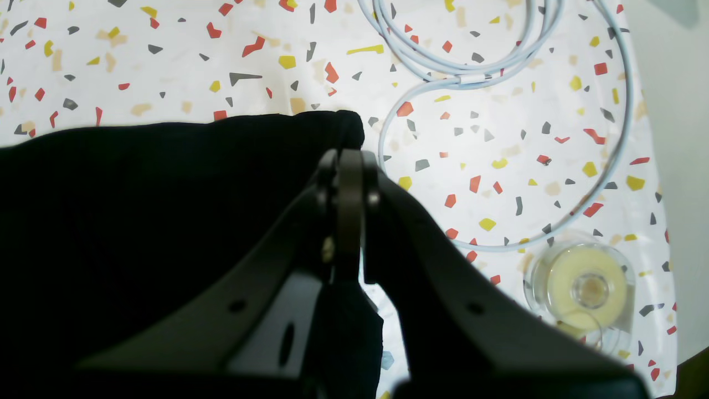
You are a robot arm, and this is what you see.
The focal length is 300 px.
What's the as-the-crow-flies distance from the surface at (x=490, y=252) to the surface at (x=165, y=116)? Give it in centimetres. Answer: 26.5 centimetres
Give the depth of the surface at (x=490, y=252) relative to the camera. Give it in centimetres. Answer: 23.6 centimetres
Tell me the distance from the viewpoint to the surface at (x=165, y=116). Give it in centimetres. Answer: 22.2 centimetres
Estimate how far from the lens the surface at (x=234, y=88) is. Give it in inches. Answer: 8.9 inches
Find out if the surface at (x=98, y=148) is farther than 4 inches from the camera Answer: Yes
